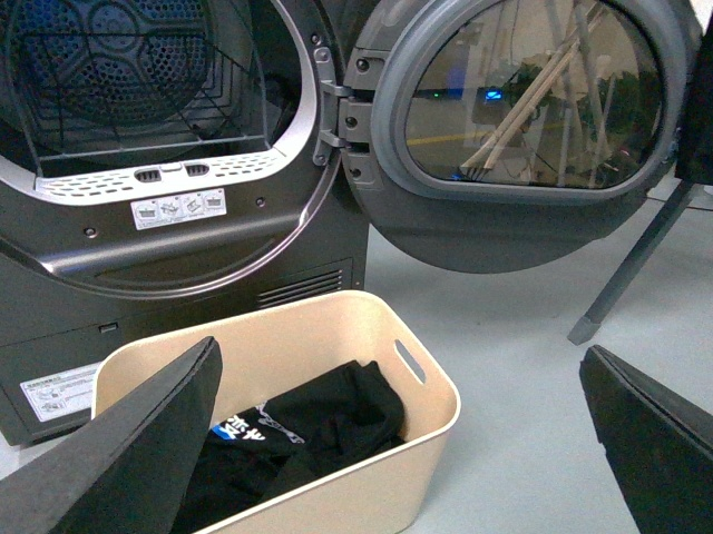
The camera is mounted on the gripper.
[request] Give the depth of point (114, 358) relative to the camera. Report lengths in m.
[reply] 0.498
[request] Quick one: depth of point (152, 504)? Report lengths in m.
[reply] 0.075
[request] Depth to point (306, 258), please. Report lengths in m.
[reply] 0.696
[request] Point (167, 471) further away than point (35, 385)? Return a boolean.
[reply] False
[request] Compute the norm of the vector from point (167, 471) to point (114, 358). Report lengths in m.
[reply] 0.485
